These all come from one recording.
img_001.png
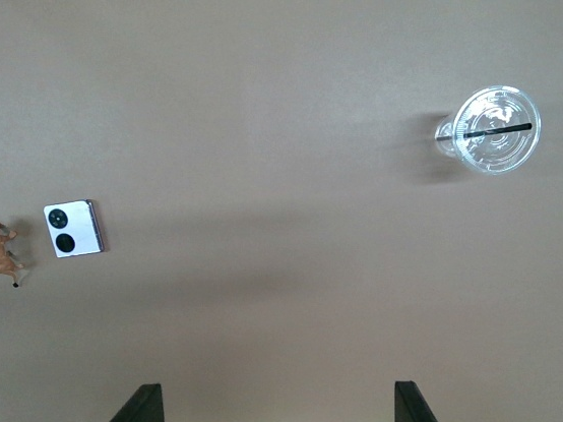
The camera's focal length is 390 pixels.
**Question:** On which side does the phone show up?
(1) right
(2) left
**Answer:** 2

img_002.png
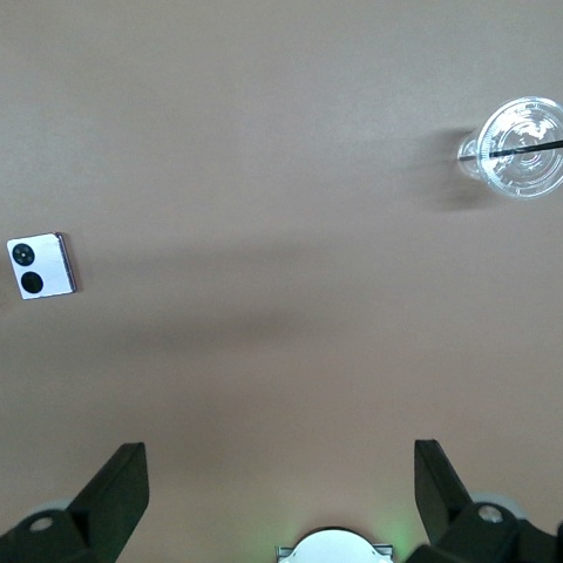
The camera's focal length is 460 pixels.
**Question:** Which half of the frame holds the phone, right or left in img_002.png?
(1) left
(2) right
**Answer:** 1

